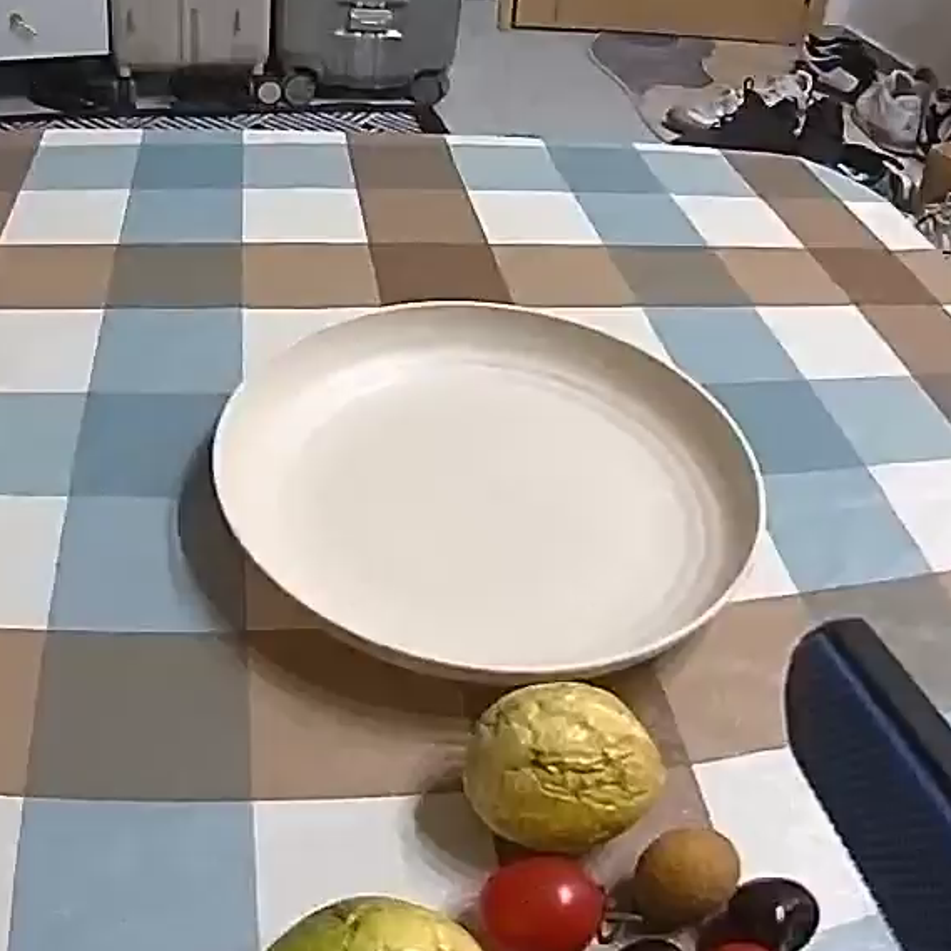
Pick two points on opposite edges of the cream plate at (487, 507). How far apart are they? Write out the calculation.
Physical size ~ 19.6 cm
Edge pixels: (211, 447), (758, 539)
Size in pixels = sqrt((758 - 211)**2 + (539 - 447)**2) = 555 px
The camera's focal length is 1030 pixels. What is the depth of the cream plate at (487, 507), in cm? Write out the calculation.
Depth = focal length * physical size / size in pixels = 1030 * 19.6 / 555 = 36.4 cm
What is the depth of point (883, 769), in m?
0.080
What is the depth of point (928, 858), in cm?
7.0
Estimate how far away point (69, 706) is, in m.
0.290
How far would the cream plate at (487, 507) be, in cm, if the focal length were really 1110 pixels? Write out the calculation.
Depth = focal length * physical size / size in pixels = 1110 * 19.6 / 555 = 39.2 cm
